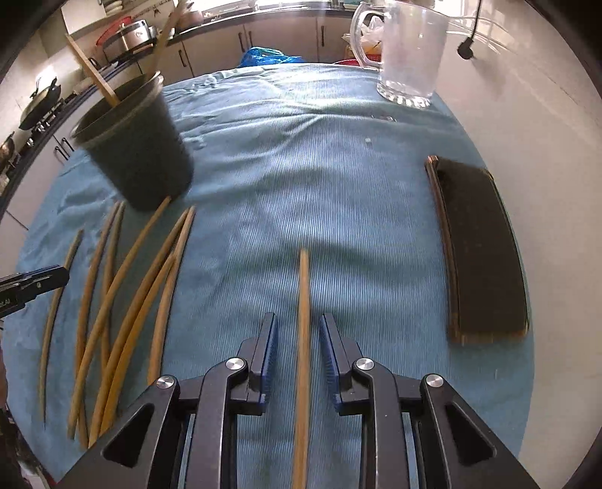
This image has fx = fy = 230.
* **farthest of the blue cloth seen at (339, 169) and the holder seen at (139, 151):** the blue cloth
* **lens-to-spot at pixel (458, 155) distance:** 18 centimetres
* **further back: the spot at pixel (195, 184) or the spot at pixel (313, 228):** the spot at pixel (195, 184)
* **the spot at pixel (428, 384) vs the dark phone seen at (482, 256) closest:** the spot at pixel (428, 384)
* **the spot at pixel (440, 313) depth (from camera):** 12 centimetres
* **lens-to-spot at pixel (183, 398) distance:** 6 centimetres
